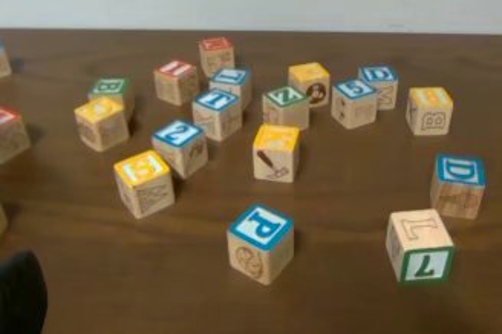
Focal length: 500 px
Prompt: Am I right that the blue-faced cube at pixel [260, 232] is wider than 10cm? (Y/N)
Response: N

